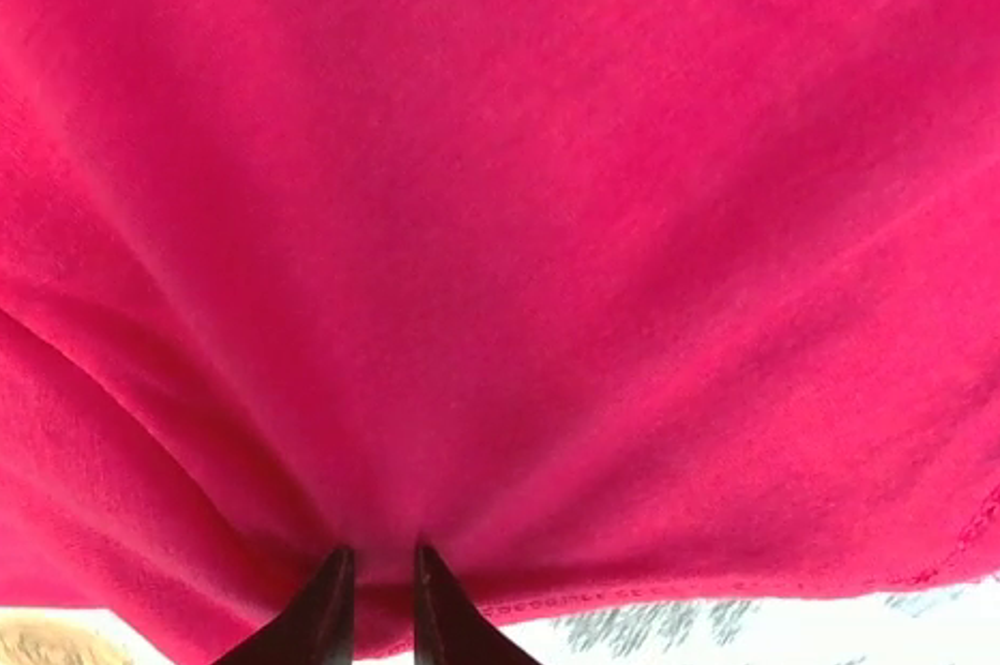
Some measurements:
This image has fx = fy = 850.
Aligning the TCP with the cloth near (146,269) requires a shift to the left.
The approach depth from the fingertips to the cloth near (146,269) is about 1.6 centimetres.
